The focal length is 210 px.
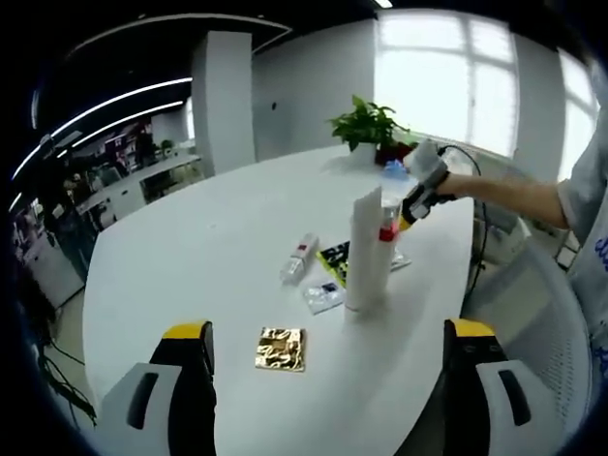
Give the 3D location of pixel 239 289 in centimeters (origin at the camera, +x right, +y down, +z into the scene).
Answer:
(-11.4, 10.7, 33.6)

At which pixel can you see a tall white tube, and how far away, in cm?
[366, 254], 20.3 cm

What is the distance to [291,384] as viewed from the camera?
0.632ft

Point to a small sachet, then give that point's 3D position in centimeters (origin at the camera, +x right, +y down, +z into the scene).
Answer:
(323,294), at (3.1, 10.6, 31.4)

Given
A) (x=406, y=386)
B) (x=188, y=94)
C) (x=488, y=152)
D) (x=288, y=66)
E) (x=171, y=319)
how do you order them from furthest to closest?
(x=188, y=94)
(x=288, y=66)
(x=488, y=152)
(x=171, y=319)
(x=406, y=386)

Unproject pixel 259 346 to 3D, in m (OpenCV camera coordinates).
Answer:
(-0.063, 0.159, 0.242)

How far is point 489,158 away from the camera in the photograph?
945mm

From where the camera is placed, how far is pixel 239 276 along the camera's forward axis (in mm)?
367

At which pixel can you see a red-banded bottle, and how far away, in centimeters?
[388, 206], 22.4 centimeters

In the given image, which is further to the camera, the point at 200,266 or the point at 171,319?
the point at 200,266

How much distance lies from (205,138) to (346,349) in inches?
110.67

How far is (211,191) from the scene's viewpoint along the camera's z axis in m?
0.82

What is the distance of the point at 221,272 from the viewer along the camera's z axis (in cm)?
37.7

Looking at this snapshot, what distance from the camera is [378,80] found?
5.746ft

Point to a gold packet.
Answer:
[284, 349]

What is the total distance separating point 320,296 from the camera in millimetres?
312

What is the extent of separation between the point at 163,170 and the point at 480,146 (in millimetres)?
3346

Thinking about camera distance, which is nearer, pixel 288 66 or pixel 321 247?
pixel 321 247

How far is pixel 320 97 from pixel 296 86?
43.8 cm

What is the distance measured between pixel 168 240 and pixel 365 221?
54.6 centimetres

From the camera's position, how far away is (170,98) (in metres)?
3.48

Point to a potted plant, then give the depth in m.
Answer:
[368, 124], 0.900 m
